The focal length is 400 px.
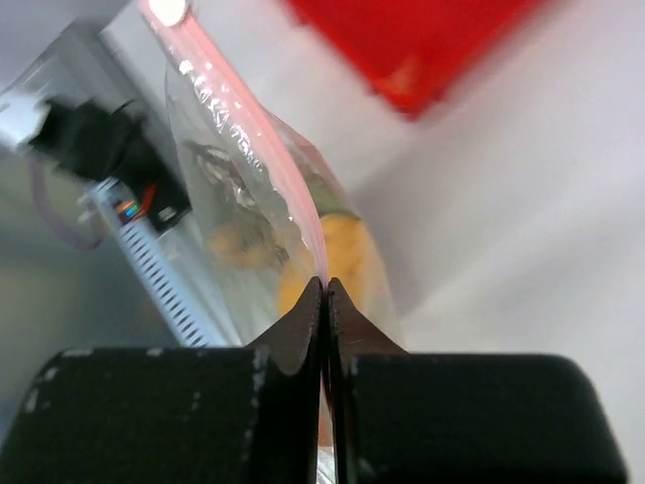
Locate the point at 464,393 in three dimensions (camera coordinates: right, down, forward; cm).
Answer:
(1.3, 1.4, 3.6)

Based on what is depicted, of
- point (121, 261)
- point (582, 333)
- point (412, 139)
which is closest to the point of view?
point (582, 333)

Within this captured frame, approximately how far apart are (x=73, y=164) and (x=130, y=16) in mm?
339

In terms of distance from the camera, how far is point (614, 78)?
0.42 m

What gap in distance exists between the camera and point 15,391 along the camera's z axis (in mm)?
567

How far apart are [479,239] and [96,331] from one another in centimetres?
52.1

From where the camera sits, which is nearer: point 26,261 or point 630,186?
point 630,186

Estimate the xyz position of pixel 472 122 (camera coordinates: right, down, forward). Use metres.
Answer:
(0.167, -0.140, 0.451)

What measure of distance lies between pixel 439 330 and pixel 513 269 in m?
0.10

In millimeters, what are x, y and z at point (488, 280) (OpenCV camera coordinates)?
(173, 40, 422)

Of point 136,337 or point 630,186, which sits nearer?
point 630,186

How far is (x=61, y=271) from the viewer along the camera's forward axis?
580 millimetres

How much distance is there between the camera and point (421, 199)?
0.45 metres

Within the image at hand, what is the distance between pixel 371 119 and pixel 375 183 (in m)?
0.08

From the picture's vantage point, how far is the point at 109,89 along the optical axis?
60.7 cm

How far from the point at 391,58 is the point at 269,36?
7.08 inches

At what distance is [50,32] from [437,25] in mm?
596

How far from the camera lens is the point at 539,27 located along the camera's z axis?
0.45 m

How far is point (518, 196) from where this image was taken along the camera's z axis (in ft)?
1.40

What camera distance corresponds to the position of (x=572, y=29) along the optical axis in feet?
1.43

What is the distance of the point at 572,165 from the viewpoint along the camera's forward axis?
1.363ft

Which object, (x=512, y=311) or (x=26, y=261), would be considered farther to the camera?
(x=26, y=261)

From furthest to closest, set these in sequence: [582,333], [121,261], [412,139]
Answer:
[121,261] → [412,139] → [582,333]
